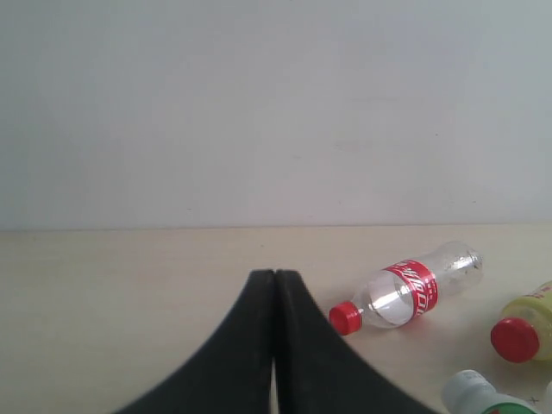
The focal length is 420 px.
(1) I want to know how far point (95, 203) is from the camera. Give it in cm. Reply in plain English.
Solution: Looks like 64 cm.
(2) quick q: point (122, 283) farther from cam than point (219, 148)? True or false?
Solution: False.
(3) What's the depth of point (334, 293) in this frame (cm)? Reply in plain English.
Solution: Maybe 53 cm.
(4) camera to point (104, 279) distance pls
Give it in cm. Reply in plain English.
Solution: Around 54 cm.
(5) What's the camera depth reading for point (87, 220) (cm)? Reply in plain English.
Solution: Estimated at 65 cm.
